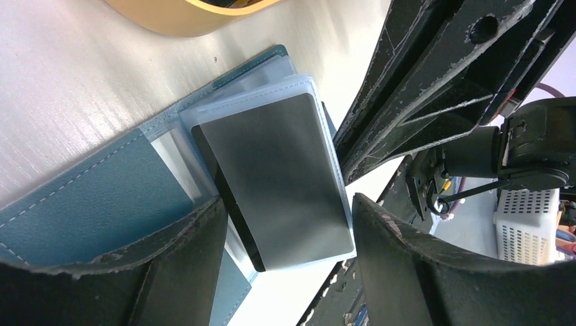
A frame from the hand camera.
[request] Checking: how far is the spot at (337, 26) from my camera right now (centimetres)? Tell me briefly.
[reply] 22 centimetres.
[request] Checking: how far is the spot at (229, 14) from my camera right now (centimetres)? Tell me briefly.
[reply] 10 centimetres.
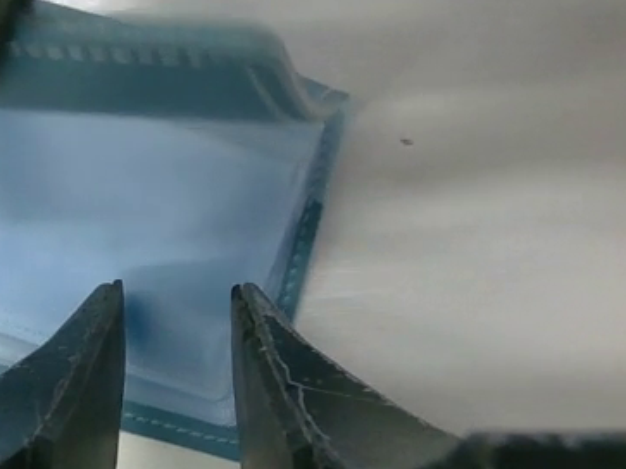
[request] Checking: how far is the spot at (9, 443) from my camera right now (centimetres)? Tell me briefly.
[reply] 7 centimetres.
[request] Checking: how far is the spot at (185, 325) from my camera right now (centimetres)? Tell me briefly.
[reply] 16 centimetres.
